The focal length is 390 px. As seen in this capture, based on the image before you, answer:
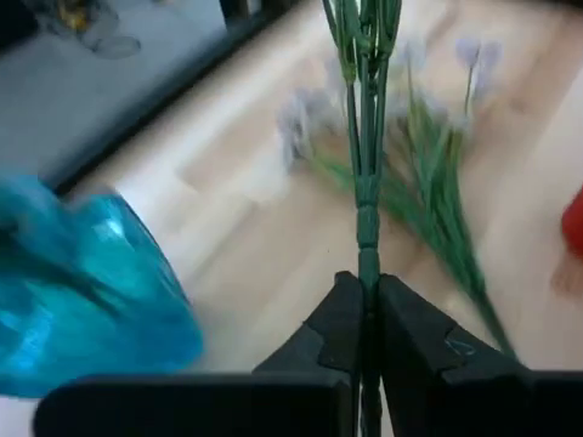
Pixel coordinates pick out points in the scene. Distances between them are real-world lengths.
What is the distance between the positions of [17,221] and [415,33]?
34.0cm

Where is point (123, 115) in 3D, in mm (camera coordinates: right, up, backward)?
(-137, 85, -340)

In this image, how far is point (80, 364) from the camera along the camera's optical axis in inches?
6.49

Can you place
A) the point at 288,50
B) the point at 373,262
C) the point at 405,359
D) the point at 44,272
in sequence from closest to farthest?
the point at 405,359
the point at 373,262
the point at 44,272
the point at 288,50

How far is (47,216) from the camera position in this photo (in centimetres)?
14.3

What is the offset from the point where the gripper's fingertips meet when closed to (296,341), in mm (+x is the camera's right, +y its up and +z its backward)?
(-21, -1, 39)

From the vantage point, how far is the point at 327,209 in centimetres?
26.5

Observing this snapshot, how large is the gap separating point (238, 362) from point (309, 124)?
0.595 ft

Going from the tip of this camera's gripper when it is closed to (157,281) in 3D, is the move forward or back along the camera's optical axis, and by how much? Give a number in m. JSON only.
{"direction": "forward", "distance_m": 0.058}

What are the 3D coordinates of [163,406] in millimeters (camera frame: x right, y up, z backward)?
(-12, -17, -37)

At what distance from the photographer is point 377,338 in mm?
90

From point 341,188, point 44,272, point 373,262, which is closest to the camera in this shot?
point 373,262

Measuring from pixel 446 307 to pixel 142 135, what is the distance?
27.0 cm

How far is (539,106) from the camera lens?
28.1cm

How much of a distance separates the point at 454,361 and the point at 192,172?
0.888ft

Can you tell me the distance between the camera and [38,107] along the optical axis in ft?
6.07

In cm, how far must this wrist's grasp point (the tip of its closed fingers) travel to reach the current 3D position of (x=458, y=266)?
13.9

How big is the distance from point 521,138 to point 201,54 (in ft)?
0.93

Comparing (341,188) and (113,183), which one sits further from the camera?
(113,183)

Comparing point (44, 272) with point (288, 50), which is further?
point (288, 50)

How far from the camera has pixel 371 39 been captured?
10.4 centimetres

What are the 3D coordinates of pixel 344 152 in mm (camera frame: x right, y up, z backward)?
(39, 48, -284)

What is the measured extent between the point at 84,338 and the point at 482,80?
0.32 m

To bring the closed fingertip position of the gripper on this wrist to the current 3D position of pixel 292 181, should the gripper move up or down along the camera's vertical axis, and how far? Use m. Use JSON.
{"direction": "up", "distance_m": 0.046}

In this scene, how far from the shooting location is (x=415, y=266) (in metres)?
0.23

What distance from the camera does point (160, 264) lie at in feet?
0.58

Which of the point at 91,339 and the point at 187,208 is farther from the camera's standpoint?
the point at 187,208
